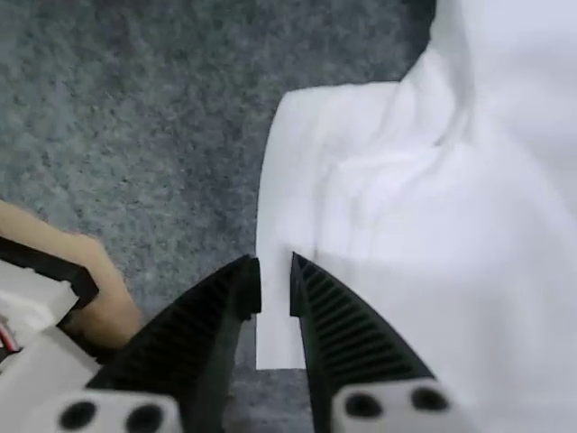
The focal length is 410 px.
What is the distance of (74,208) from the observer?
0.485 feet

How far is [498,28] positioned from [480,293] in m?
0.076

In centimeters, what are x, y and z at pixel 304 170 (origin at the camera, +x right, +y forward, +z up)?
(0.6, 11.9, 1.2)

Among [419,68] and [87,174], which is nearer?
[419,68]

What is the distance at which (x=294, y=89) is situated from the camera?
0.362 ft

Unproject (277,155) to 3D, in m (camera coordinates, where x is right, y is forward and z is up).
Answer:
(-0.002, 0.120, 0.016)

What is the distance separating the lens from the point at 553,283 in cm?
11.9

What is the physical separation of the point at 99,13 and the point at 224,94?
38 millimetres

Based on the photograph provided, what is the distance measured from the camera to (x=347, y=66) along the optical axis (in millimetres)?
105

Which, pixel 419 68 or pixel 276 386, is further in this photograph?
pixel 276 386

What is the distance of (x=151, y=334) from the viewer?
9.7cm

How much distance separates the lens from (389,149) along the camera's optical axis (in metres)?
0.111

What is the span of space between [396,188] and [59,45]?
0.338 ft

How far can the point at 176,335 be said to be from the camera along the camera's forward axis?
97 millimetres

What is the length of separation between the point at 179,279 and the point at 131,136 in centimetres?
5.8

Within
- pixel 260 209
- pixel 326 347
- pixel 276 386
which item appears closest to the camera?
pixel 326 347

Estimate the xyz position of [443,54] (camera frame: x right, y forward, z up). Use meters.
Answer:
(0.038, 0.099, 0.038)

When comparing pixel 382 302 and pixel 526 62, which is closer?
pixel 526 62

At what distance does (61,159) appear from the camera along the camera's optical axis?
0.137m

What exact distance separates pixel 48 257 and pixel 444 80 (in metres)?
0.157

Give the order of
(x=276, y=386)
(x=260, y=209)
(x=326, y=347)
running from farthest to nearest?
(x=276, y=386) > (x=260, y=209) > (x=326, y=347)

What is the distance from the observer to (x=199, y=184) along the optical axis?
0.132m

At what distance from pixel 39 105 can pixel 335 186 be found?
0.095m
